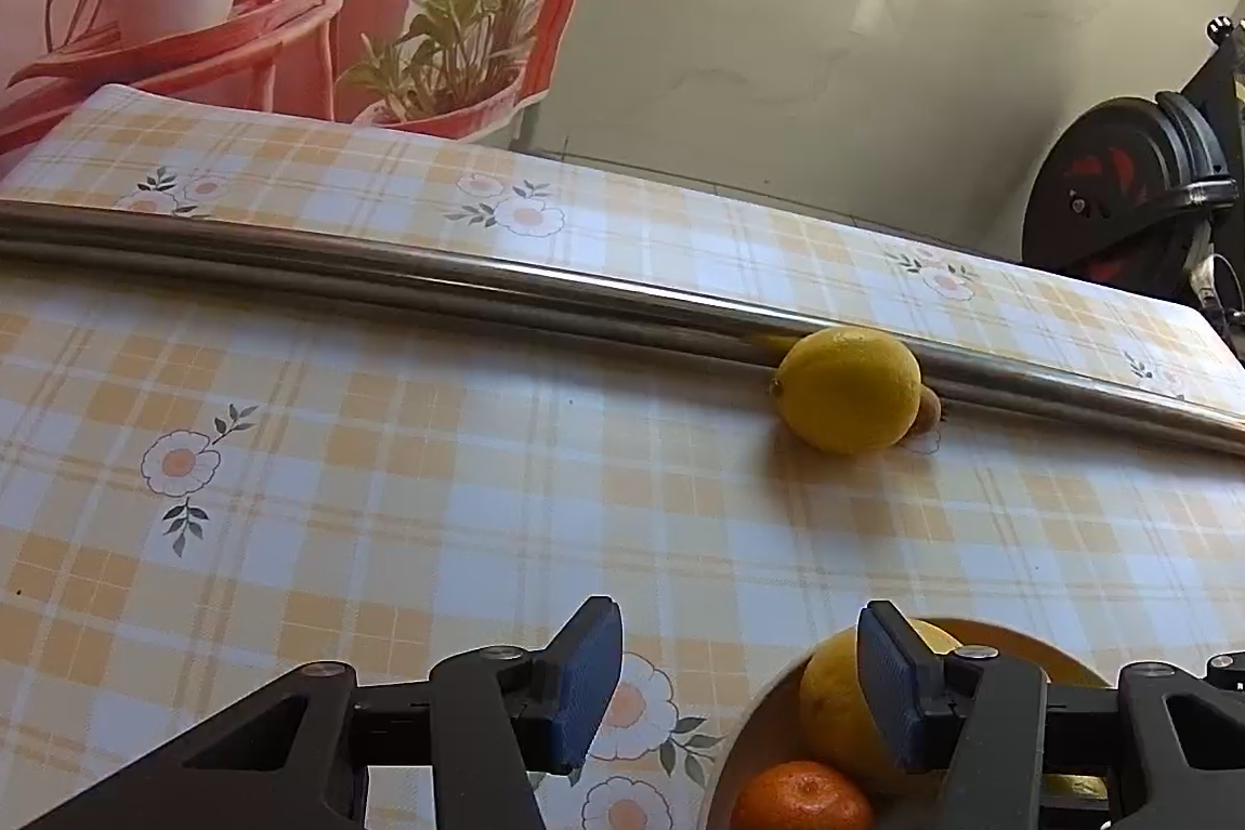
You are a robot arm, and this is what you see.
Q: In a coordinate system for this image where y increases upward, would the steel pipe at pixel <290, 262> get a lower y value than the larger yellow lemon at pixel <843, 390>?
A: no
Q: Moving from the steel pipe at pixel <290, 262> to the larger yellow lemon at pixel <843, 390>, does the horizontal pixel coordinate increase?
A: yes
Q: If a line-scan sensor read this frame column by column starting from the right edge, which would it capture first, the larger yellow lemon at pixel <843, 390> or the steel pipe at pixel <290, 262>?
A: the larger yellow lemon
Q: Taking image rows numbered from the top, is the row of the larger yellow lemon at pixel <843, 390> minus the row of the steel pipe at pixel <290, 262> negative or positive?
A: positive
